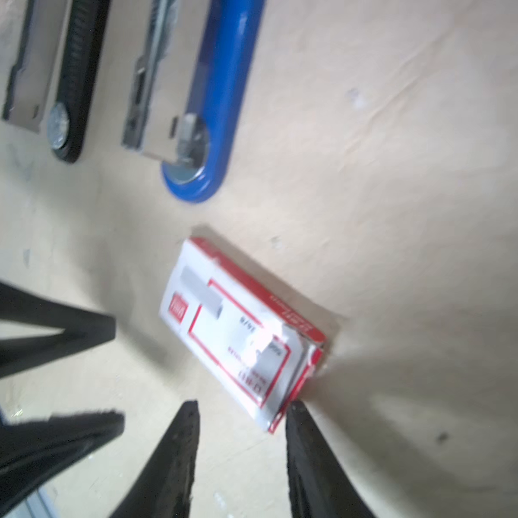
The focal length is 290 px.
Give the distance from the end effector fingertips to the box at pixel (237,331).
=> About 2.9 centimetres straight-line.
